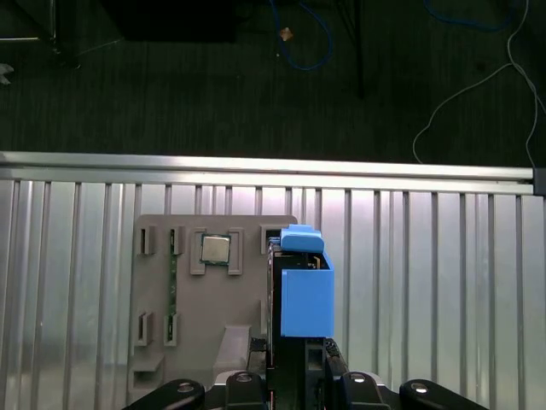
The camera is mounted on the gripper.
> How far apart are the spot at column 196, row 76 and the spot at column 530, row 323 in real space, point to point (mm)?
~1221 mm
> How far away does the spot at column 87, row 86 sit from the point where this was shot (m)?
~1.249 m
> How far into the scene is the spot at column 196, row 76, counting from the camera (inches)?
~49.8 in
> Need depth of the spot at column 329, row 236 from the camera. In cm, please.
~44.6 cm
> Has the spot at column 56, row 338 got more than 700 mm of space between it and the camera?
nope
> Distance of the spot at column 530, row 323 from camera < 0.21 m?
nope
